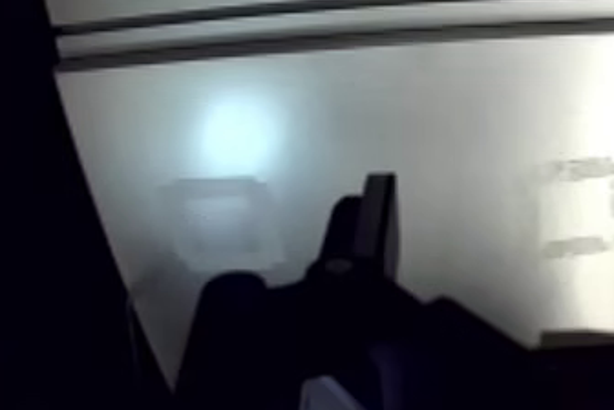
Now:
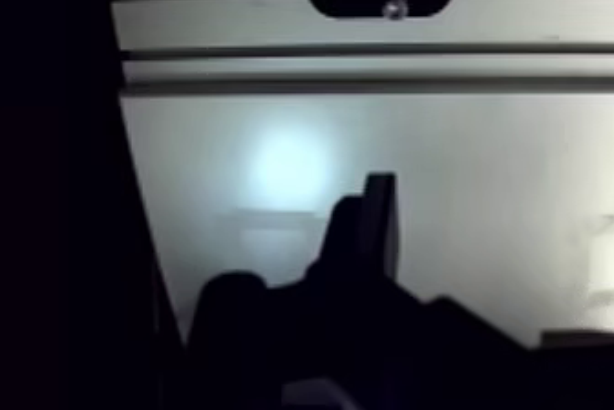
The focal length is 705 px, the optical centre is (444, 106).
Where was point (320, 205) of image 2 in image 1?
[262, 169]
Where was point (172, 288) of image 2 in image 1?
[122, 263]
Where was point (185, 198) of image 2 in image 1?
[127, 172]
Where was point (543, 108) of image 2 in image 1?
[480, 56]
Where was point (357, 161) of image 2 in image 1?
[299, 122]
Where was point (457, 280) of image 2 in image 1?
[407, 238]
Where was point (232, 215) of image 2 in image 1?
[176, 185]
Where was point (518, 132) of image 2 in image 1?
[455, 82]
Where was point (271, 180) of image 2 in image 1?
[213, 147]
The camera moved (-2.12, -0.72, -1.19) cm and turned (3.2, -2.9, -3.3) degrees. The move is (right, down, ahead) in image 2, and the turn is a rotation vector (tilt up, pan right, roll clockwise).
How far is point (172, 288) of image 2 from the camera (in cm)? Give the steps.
Match in image 1: (122, 263)
Lens distortion: too large to triangulate
Depth by eye ~ 59.8 cm
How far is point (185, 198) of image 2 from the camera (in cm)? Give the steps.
Match in image 1: (127, 172)
Lens distortion: too large to triangulate
Depth by eye ~ 56.0 cm
